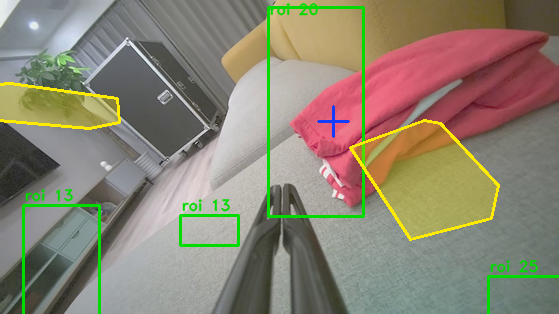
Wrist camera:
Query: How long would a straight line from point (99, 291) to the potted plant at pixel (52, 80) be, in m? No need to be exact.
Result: 3.2 metres
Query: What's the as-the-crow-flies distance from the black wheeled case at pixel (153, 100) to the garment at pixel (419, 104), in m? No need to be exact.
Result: 2.8 metres
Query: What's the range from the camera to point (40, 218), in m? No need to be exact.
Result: 1.9 metres
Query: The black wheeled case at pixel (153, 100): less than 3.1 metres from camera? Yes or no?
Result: yes
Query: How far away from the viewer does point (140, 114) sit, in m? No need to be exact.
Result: 2.4 metres
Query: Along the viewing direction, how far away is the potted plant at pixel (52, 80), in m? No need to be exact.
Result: 2.3 metres
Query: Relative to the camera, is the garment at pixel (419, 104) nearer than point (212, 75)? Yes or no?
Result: yes
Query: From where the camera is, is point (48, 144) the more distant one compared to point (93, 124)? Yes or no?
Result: no
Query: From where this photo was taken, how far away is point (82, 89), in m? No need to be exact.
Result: 2.5 metres
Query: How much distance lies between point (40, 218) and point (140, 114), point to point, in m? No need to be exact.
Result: 1.4 metres
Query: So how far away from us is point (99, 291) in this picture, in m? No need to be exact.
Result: 0.4 metres
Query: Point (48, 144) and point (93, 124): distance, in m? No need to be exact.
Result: 0.8 metres
